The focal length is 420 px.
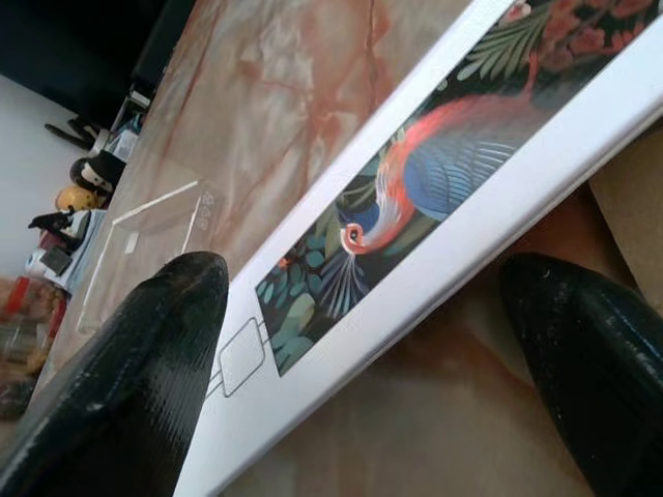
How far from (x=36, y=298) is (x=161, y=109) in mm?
821

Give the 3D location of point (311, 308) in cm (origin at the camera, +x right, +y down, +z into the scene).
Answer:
(-0.5, 1.9, 12.1)

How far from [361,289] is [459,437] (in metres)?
0.045

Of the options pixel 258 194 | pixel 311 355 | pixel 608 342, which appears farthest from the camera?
pixel 258 194

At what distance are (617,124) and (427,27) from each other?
12.0 centimetres

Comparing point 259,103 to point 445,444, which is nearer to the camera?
point 445,444

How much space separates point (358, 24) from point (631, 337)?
19.9 cm

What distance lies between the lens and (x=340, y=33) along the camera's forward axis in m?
0.223

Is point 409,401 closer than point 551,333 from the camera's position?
No

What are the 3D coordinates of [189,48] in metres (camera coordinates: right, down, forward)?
(-0.164, -0.230, 0.487)

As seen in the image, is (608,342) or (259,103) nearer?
(608,342)

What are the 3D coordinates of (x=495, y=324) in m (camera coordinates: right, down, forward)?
(0.044, 0.021, 0.108)

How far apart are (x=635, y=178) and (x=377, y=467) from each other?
10.1cm

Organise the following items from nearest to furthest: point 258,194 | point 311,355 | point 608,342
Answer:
point 608,342, point 311,355, point 258,194

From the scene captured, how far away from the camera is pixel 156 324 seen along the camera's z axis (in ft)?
0.210

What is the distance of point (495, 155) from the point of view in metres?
0.092

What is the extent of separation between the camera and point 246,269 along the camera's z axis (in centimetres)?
15.8

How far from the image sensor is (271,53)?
28.6cm

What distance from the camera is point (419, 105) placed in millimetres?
119

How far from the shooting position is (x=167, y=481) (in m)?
0.069

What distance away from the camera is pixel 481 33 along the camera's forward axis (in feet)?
0.362

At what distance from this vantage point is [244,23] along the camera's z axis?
0.358m

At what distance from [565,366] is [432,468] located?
0.052 m
